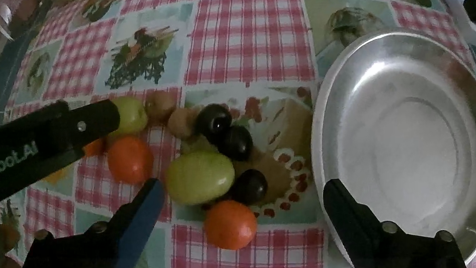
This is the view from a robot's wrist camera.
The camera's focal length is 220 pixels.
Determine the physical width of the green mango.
0.048 m.
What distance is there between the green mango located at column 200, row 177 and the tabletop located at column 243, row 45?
0.132 m.
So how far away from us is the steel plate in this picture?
0.160 m.
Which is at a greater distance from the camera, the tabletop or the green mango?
The tabletop.
